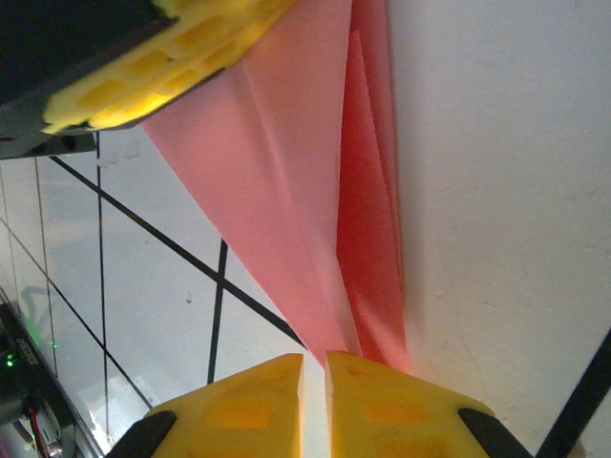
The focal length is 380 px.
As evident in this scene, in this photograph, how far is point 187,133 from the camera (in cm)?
12.5

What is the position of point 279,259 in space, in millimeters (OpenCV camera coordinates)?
(-7, 7, 107)

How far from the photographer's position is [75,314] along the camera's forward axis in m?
0.253

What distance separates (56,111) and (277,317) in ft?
0.255

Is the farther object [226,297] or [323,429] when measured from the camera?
[226,297]

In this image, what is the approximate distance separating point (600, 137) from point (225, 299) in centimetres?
11.2

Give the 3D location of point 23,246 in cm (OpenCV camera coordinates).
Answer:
(-24.0, 1.2, 31.8)

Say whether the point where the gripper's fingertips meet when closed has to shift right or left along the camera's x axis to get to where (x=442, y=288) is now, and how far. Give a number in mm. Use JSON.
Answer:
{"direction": "right", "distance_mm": 27}

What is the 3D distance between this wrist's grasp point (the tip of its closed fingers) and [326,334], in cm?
1.1

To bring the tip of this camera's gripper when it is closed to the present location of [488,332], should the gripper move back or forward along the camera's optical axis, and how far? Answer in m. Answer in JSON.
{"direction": "back", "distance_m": 0.019}

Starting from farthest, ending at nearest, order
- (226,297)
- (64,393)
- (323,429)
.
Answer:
1. (64,393)
2. (226,297)
3. (323,429)

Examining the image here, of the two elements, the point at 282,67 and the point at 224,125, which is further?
the point at 224,125

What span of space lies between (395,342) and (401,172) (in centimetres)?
3.9

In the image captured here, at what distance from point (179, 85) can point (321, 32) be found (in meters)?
0.037

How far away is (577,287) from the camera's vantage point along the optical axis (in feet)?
0.208

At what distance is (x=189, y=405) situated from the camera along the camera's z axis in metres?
0.066

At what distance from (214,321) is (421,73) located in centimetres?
10.8

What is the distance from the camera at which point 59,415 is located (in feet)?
1.015

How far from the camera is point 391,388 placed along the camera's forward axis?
0.071 metres

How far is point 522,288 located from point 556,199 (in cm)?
1.7

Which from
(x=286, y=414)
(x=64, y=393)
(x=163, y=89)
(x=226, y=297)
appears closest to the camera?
(x=286, y=414)

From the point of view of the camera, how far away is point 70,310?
26.1cm

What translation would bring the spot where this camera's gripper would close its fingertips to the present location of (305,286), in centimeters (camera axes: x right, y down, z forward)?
(-0.2, -2.0, 0.9)

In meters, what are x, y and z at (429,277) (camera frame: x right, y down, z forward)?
(0.027, 0.009, 0.081)

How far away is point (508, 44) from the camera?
6.3 centimetres

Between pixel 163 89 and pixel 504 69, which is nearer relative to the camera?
pixel 504 69

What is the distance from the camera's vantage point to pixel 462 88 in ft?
0.228
